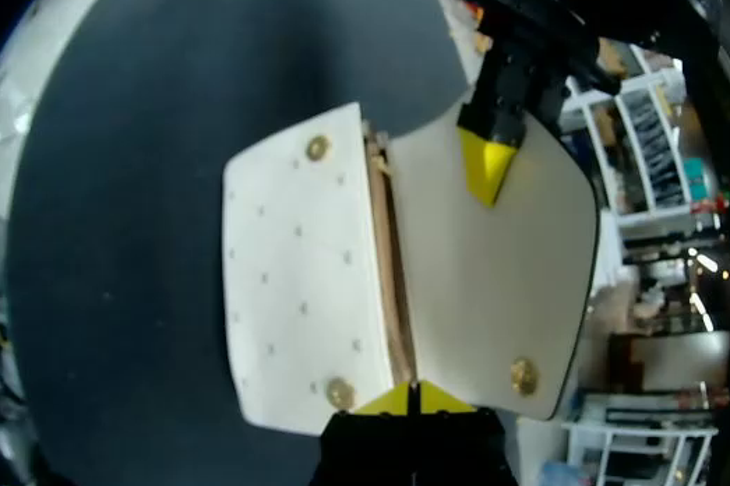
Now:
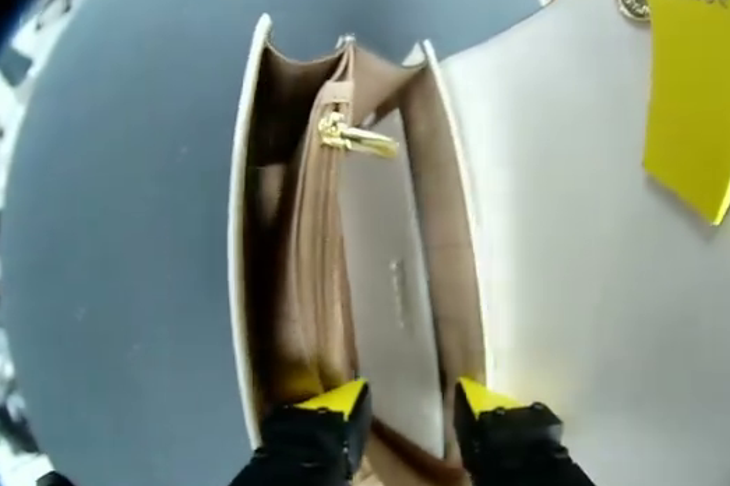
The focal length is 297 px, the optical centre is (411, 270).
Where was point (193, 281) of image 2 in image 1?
[212, 267]
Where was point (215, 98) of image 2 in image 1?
[223, 132]
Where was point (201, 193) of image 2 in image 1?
[217, 203]
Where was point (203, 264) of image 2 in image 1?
[220, 255]
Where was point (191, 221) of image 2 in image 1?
[211, 223]
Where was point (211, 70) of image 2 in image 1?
[218, 109]
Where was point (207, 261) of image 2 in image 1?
[223, 253]
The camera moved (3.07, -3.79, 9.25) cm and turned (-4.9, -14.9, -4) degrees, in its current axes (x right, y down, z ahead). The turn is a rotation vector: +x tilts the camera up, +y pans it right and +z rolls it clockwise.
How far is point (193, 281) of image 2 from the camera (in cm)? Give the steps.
Same point in image 1: (212, 267)
Lens distortion: too large to triangulate
Depth ≈ 14.9 cm
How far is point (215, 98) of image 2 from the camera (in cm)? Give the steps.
Same point in image 1: (223, 132)
Lens distortion: too large to triangulate
Depth ≈ 14.8 cm
